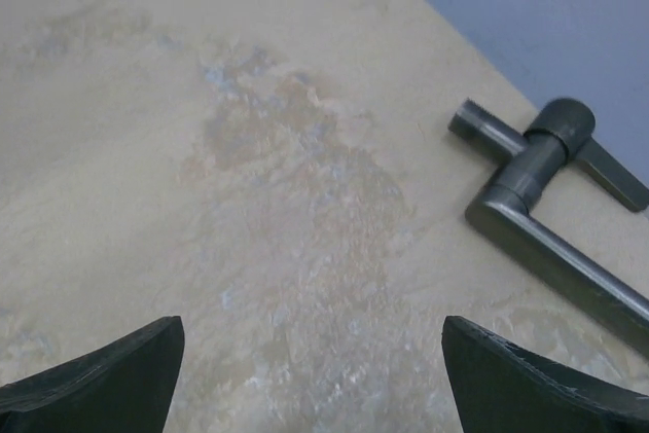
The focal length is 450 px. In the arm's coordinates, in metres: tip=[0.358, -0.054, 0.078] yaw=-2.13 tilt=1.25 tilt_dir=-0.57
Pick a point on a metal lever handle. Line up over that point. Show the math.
Metal lever handle: pixel (533, 170)
Where the gripper would land: (310, 370)
Error right in the picture ≈ 0.116 m
Error up in the picture ≈ 0.096 m
Picture right, in the arm's axes = (cos(yaw), sin(yaw)) = (cos(-2.13), sin(-2.13)) = (-0.531, -0.848)
Picture up, in the arm's axes = (-sin(yaw), cos(yaw)) = (0.848, -0.531)
Move = error right * picture right + error up * picture up = 0.116 * (-0.531, -0.848) + 0.096 * (0.848, -0.531) = (0.020, -0.149) m
Target = tip + move = (0.358, -0.054) + (0.020, -0.149) = (0.378, -0.203) m
Length of the move = sqrt(0.020^2 + (-0.149)^2) = 0.150 m
Already lined up (within 0.02 m)? 0.150 >= 0.02, so no
